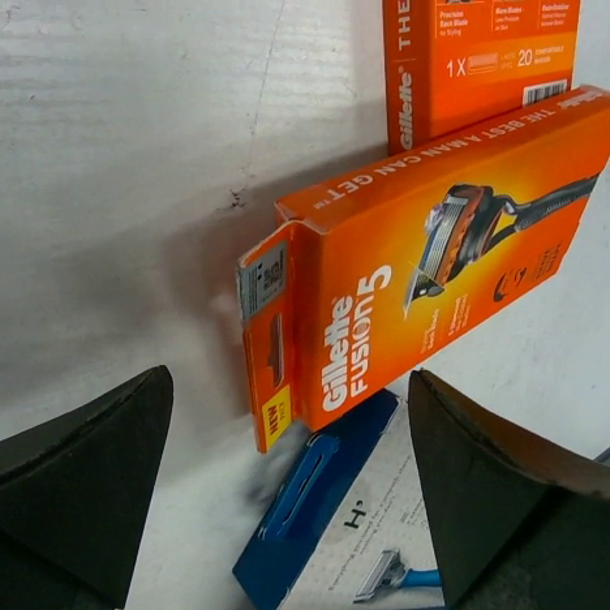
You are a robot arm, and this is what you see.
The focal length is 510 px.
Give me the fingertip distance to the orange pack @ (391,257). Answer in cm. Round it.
6cm
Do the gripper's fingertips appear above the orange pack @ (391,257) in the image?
no
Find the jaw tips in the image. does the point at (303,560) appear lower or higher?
lower
